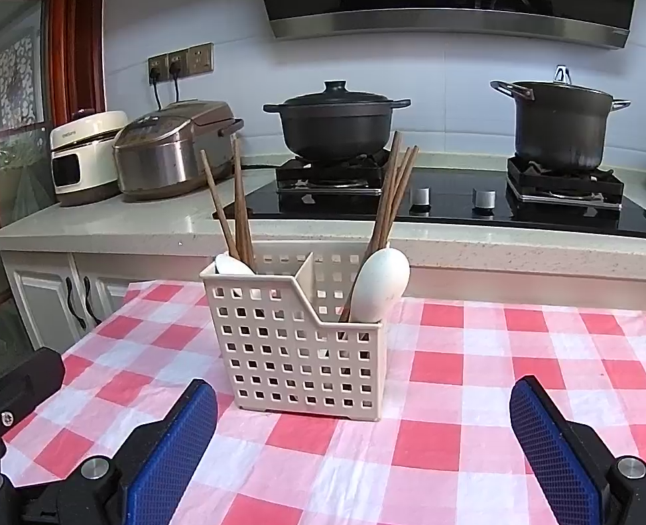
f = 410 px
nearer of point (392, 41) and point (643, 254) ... Point (643, 254)
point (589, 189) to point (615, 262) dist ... 10 in
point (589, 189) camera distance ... 25 in
